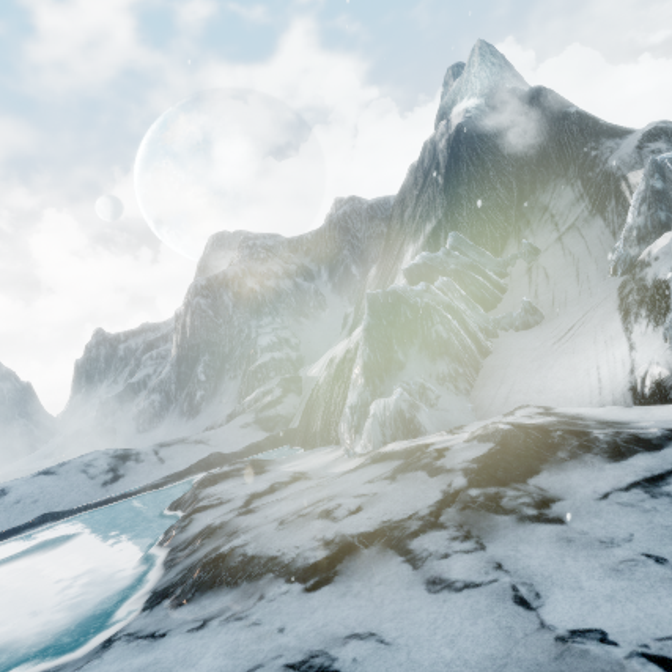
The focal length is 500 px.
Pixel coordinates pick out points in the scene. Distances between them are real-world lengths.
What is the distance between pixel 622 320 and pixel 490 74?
39.6 meters

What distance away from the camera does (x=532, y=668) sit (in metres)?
5.74

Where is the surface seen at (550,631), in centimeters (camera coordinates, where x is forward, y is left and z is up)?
(632, -242, -330)

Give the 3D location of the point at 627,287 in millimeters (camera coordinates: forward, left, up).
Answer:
(22879, -12912, 2322)

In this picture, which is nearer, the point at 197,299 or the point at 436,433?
the point at 436,433

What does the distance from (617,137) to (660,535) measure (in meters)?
37.4

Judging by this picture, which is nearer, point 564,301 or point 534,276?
point 564,301

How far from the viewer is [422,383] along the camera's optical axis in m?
23.4

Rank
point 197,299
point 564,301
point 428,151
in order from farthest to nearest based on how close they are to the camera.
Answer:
point 197,299 → point 428,151 → point 564,301

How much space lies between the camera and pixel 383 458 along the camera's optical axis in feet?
54.6

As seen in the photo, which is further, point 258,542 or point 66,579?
point 66,579

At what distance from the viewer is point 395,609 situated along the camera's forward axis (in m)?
7.95

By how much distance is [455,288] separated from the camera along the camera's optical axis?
1244 inches

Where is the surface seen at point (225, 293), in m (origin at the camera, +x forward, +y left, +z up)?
(72.75, 16.19, 6.55)

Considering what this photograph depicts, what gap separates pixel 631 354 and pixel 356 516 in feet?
44.9

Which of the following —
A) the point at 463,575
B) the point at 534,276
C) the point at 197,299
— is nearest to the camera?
the point at 463,575

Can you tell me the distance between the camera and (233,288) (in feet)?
241

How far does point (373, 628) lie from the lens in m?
7.56

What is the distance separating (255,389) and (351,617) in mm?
48851

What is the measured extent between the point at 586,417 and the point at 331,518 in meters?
9.73

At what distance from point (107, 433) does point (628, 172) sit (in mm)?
63797

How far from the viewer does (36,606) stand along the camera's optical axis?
15117mm

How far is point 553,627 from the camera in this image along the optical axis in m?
6.40
